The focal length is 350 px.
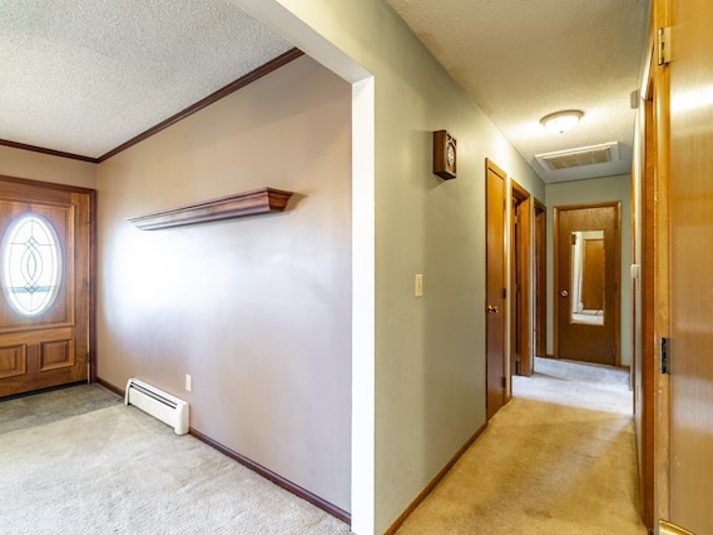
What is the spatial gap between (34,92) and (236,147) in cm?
157

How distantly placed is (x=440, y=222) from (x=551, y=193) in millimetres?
3741

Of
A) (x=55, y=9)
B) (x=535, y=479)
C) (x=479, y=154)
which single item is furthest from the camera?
(x=479, y=154)

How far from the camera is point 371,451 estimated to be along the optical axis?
1571 millimetres

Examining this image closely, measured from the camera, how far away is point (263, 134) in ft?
7.02

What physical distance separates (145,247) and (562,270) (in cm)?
511

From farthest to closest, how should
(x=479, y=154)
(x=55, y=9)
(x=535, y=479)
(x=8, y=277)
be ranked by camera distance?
(x=8, y=277), (x=479, y=154), (x=535, y=479), (x=55, y=9)

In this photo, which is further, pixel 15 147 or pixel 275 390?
pixel 15 147

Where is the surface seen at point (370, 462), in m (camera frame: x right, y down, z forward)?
(0.06, 0.87, 1.57)

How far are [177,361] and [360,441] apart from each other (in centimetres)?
186

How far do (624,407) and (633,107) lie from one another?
256cm

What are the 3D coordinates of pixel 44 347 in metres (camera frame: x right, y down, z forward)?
(-3.24, 0.83, 3.65)

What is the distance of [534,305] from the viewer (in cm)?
476

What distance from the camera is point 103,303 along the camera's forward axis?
3.79 m

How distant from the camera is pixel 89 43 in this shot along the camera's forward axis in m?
1.96

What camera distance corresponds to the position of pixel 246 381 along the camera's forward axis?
2.25m

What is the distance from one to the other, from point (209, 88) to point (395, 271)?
1.88 metres

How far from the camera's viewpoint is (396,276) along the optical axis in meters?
1.73

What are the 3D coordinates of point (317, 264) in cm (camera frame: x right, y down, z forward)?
(-21, -1, 186)

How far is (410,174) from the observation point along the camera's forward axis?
1.85m

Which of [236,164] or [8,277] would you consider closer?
[236,164]

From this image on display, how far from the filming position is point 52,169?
3.66 m

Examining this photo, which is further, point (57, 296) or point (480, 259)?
point (57, 296)
